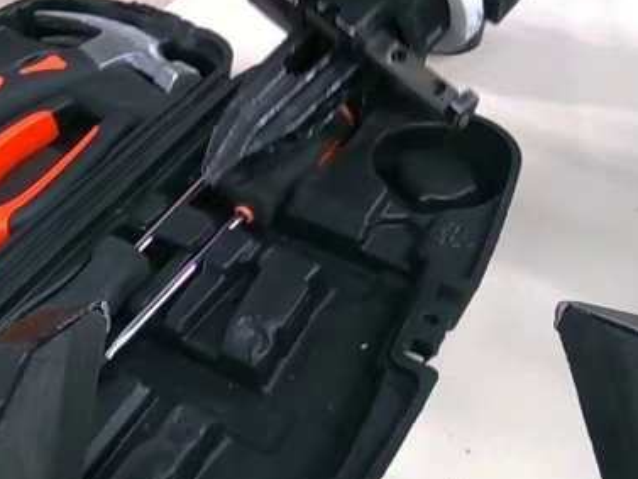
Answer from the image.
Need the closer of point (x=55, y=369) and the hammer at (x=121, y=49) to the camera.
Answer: point (x=55, y=369)
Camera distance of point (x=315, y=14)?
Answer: 264 millimeters
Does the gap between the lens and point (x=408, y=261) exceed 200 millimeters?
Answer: yes
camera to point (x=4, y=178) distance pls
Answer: 271 millimeters
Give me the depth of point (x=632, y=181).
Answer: 328 millimeters
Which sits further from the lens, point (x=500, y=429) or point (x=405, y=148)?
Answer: point (x=405, y=148)
